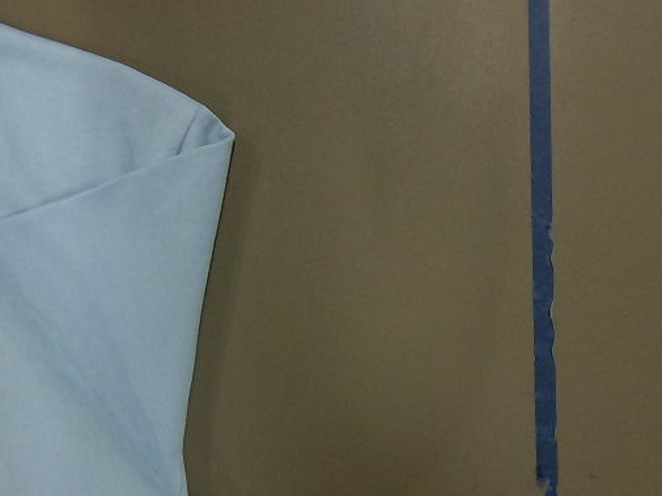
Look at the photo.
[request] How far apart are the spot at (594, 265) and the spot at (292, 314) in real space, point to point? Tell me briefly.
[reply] Roughly 0.150 m in a straight line.
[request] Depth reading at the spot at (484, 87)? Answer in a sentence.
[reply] That's 0.301 m.
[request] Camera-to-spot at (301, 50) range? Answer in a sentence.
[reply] The spot at (301, 50) sits about 0.309 m away.
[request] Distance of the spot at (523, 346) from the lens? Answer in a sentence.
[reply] I'd estimate 0.297 m.
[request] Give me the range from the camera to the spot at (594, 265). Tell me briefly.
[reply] 0.296 m, roughly.
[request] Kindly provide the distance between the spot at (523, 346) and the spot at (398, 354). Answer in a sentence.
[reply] The distance is about 0.061 m.
